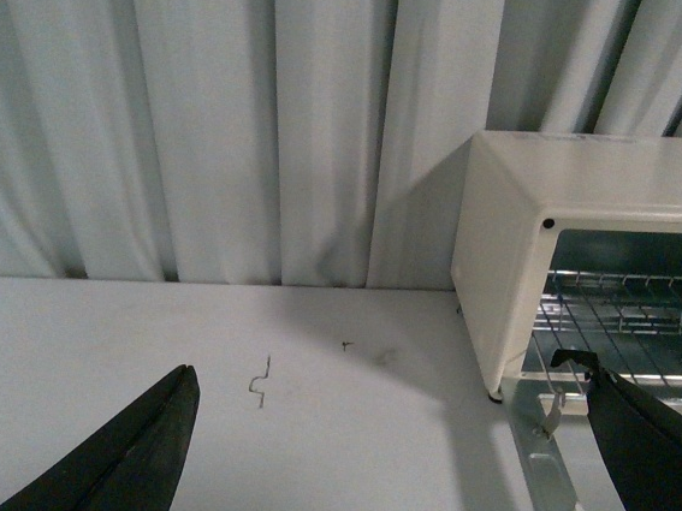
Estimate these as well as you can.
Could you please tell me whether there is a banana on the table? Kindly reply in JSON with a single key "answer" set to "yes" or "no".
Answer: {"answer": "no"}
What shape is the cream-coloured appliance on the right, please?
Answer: It is a box shape with rounded edges.
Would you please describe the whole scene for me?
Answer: A white tabletop stands in front of pale grey curtains, with a few dark marks drawn on its surface. On the right is a cream-coloured toaster oven with its door open, showing metal wire racks inside. Two dark gripper fingers reach in from the lower edges of the view.
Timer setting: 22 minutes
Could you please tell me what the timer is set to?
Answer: The timer is set to 22 minutes.
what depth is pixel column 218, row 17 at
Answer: 0.433 m
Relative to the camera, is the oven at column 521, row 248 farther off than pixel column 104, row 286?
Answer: no
